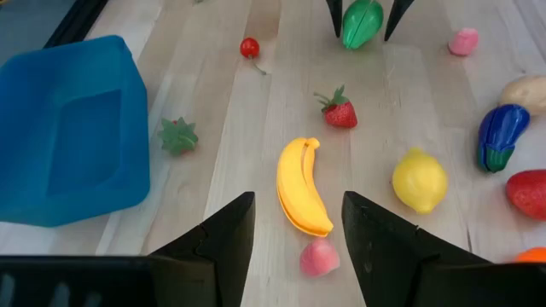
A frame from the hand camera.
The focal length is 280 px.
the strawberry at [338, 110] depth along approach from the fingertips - 18.7 cm
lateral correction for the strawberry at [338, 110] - Right
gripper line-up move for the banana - Right: 1.2 cm, down: 6.2 cm
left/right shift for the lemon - Right: 10.9 cm
